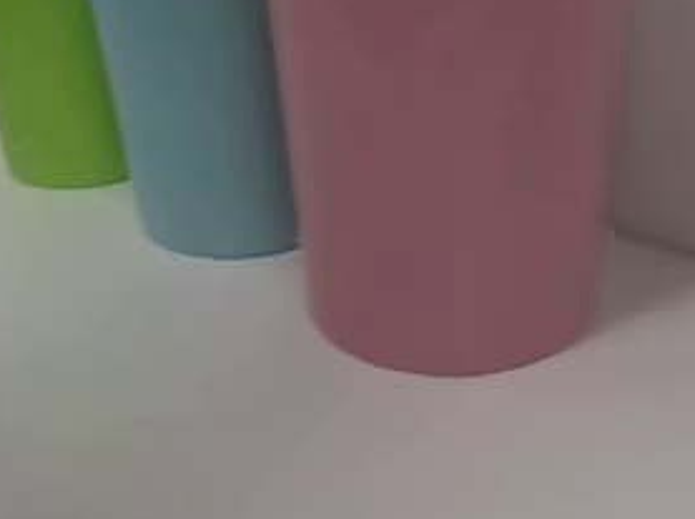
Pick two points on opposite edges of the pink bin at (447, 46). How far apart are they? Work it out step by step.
Physical size: about 14.3 cm
Opposite edges: (284, 109), (617, 81)
Size in pixels = sqrt((617 - 284)^2 + (109 - 81)^2) = 334 px
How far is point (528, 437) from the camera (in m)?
0.42
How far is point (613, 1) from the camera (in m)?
0.40
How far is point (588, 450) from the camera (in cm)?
40.9
